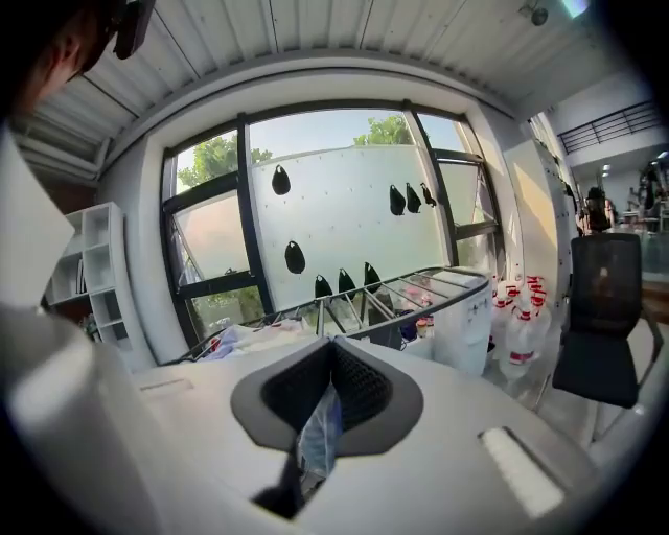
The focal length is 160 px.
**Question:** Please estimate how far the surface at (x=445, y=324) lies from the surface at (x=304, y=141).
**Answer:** Just about 1.79m.

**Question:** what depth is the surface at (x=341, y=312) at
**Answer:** Its depth is about 1.33m.

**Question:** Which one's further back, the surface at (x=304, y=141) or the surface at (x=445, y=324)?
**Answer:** The surface at (x=304, y=141) is further away.

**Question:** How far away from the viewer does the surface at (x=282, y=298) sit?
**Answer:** Maybe 1.23m.

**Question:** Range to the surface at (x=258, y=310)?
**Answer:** I'd estimate 1.26m.

